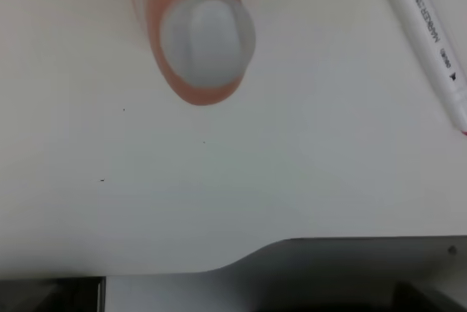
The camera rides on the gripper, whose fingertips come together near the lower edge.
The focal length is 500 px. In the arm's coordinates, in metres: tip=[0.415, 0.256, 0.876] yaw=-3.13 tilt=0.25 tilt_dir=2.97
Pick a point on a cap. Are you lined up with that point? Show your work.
Cap: pixel (208, 40)
Spot straight below the gripper: (144, 104)
Error right in the picture: about 0.008 m
Error up in the picture: about 0.053 m
Picture right, in the arm's axes = (cos(yaw), sin(yaw)) = (cos(-3.13), sin(-3.13)) = (-1.000, -0.012)
Picture up, in the arm's axes = (-sin(yaw), cos(yaw)) = (0.012, -1.000)
Move = error right * picture right + error up * picture up = 0.008 * (-1.000, -0.012) + 0.053 * (0.012, -1.000) = (-0.007, -0.053) m
Goal = tip + move = (0.415, 0.256) + (-0.007, -0.053) = (0.408, 0.203) m
Length of the move = sqrt((-0.007)^2 + (-0.053)^2) = 0.053 m
Lined up (within 0.02 m)? 0.053 >= 0.02, so no
